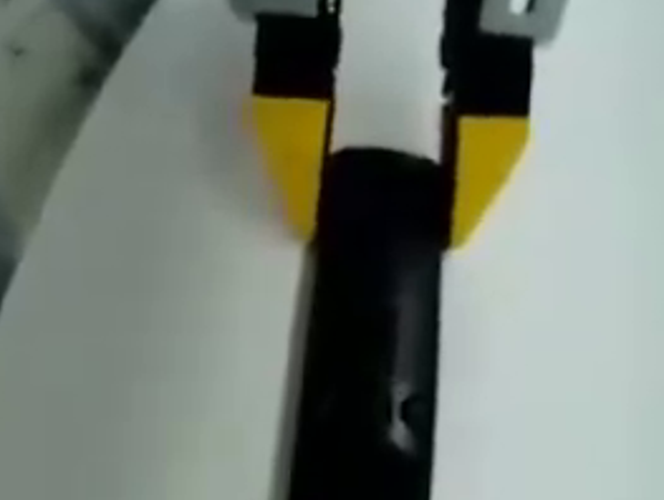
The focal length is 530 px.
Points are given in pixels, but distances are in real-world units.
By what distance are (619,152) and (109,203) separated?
201 millimetres

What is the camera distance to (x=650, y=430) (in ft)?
0.490

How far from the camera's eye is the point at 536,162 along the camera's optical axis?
193 mm

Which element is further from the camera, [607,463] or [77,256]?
[77,256]

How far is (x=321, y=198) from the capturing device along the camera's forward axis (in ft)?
0.537

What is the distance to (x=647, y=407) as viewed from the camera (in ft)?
0.501

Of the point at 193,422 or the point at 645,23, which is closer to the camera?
the point at 193,422

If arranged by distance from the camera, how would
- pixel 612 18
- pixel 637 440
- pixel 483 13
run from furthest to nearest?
pixel 612 18 → pixel 637 440 → pixel 483 13

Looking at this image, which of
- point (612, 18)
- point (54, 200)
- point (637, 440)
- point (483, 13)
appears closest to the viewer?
point (483, 13)

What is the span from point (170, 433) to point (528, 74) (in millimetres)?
142

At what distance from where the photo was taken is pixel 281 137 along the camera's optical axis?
0.476 ft

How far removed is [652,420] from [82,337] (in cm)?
18.9

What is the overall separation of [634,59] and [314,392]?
230 mm

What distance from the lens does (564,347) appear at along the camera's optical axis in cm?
16.1

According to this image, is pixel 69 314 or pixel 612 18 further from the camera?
pixel 612 18

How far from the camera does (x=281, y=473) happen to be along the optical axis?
5.49 inches

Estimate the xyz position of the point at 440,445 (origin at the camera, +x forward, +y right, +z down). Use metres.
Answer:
(0.146, 0.032, 0.057)

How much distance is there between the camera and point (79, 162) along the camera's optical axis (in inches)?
7.13

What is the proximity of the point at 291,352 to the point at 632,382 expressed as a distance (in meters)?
0.115

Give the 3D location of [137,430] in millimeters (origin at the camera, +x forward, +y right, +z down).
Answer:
(141, -57, 52)

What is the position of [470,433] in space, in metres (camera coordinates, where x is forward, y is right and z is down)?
(0.148, 0.041, 0.054)

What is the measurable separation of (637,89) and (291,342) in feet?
0.662

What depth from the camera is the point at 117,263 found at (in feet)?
0.539
